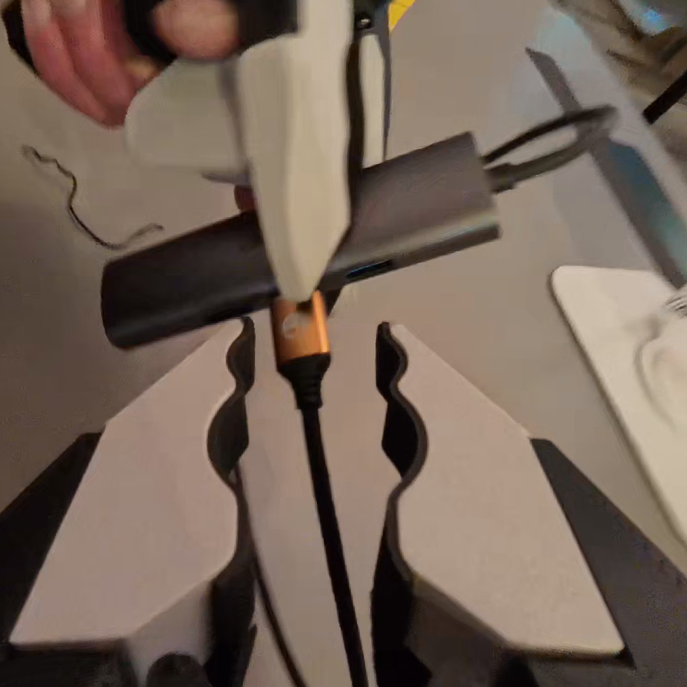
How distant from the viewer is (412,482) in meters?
0.083

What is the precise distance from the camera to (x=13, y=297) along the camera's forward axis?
22.1 centimetres

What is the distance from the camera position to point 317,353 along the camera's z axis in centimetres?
13.8

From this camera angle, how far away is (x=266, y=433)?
0.243m

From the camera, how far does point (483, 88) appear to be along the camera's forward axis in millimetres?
554

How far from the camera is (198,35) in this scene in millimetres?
130

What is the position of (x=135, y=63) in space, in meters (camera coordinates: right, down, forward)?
(-0.063, -0.083, 0.169)

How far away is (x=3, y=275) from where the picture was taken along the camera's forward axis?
0.733ft

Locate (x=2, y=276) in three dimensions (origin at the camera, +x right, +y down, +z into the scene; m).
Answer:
(-0.142, -0.027, 0.223)

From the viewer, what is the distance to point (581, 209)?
1.707 feet

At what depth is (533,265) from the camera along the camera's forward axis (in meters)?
0.429

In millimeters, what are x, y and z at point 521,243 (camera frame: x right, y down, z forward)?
(136, -74, 437)
